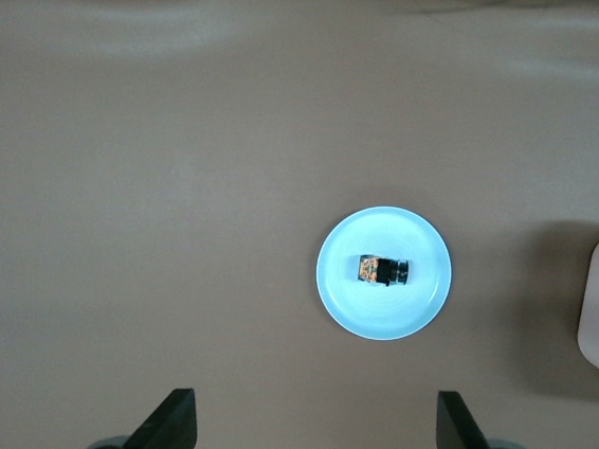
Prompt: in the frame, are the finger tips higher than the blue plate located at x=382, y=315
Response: no

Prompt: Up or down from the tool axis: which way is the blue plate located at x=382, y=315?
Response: down

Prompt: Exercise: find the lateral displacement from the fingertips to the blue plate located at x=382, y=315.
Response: right by 6.8 cm

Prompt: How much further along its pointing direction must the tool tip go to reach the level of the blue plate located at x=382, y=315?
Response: 42.1 cm

